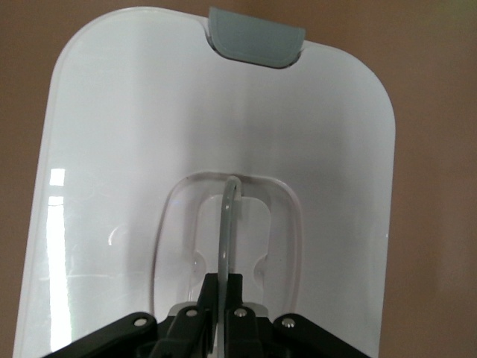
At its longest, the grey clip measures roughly 68 millimeters.
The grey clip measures 35 millimeters across.
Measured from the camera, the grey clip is 211 millimeters away.
